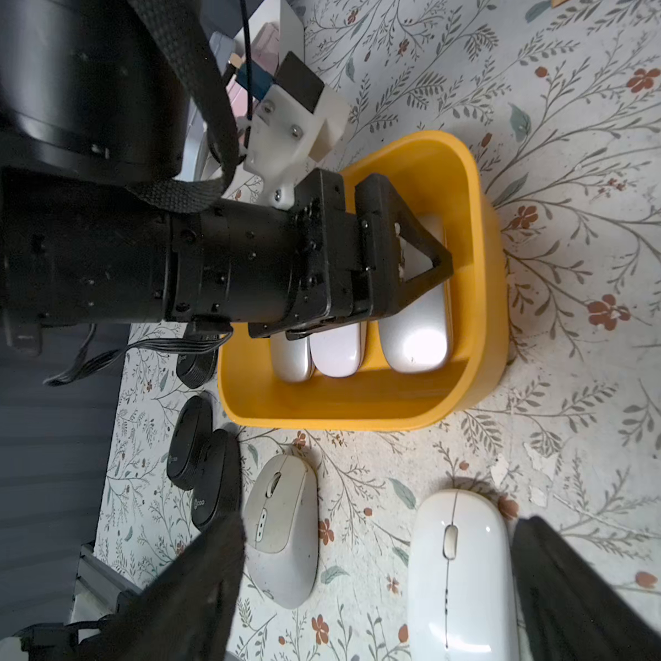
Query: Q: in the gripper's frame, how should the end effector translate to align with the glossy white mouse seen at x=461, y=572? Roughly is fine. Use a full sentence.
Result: You point straight at the glossy white mouse seen at x=461, y=572 after moving 4 cm to the right and 12 cm down.
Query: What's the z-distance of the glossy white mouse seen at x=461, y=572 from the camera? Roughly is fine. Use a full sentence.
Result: The z-distance from the camera to the glossy white mouse seen at x=461, y=572 is 20 cm.
